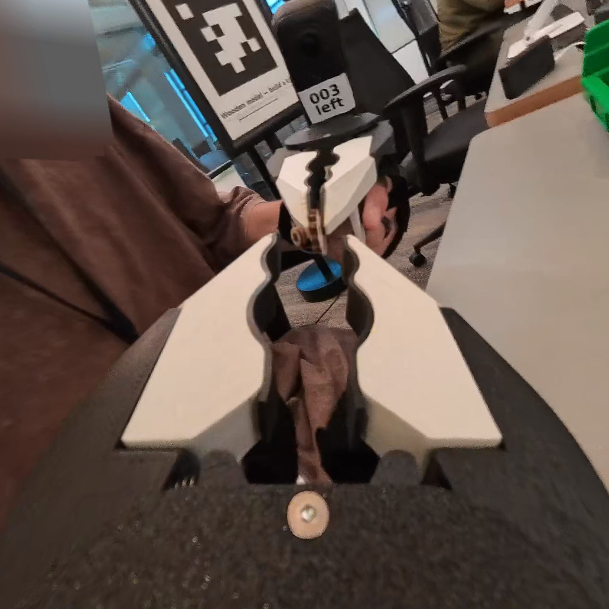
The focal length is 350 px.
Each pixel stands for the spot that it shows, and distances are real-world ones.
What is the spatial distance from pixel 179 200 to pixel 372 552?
1.353 ft

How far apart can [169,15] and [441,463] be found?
0.658m

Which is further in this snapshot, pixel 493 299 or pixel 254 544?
pixel 493 299

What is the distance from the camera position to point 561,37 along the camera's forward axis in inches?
30.16

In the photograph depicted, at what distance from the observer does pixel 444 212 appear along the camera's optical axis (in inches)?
71.82

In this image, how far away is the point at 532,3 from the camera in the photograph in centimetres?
159.2

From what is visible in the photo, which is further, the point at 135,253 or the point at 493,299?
the point at 135,253

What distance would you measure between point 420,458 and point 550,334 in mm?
226

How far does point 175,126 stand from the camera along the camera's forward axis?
11.521ft

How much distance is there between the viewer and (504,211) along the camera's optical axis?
1.228 ft

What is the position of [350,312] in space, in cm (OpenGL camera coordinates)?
(1.4, -0.2, -10.9)

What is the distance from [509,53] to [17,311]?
1.266 m

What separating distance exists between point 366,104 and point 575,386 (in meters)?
1.151

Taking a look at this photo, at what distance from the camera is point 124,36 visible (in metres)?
3.108

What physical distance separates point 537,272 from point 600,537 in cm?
28.2

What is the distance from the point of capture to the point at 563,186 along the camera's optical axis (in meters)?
0.351

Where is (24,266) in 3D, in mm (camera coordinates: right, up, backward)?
(-196, 29, -249)

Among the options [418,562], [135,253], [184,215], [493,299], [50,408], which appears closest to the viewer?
[418,562]

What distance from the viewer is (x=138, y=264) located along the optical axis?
31.7cm

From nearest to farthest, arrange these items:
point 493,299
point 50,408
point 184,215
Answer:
point 50,408 < point 493,299 < point 184,215

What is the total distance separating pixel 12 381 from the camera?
0.225 meters

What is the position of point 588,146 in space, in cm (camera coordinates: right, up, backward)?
(33.2, 18.7, -38.2)

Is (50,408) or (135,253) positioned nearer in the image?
(50,408)
